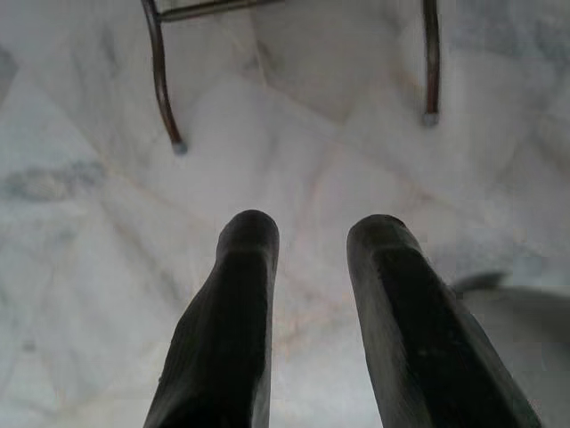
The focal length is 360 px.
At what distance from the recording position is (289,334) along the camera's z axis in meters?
0.62

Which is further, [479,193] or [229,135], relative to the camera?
[229,135]

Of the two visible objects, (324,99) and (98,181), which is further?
(98,181)

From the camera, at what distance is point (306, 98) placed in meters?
0.62

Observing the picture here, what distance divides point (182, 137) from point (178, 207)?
0.13m

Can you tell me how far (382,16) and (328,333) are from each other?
536mm

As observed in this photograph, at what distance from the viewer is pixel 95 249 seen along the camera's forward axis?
69.7 cm

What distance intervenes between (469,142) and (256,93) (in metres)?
0.36

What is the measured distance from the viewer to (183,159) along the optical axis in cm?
66.0

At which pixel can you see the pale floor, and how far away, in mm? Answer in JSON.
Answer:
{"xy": [80, 231], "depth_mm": 705}

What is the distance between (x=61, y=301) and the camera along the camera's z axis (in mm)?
714

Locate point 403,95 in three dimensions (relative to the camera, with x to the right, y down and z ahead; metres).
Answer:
(0.189, -0.188, 0.589)

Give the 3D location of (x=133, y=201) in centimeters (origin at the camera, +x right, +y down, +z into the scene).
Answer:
(-29.1, -1.9, 68.1)

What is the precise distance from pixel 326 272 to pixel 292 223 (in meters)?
0.10

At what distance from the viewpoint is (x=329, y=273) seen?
1.995 feet

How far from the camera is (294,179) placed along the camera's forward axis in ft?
2.03

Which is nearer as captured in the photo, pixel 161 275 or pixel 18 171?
pixel 161 275

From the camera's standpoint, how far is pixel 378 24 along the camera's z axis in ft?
1.97
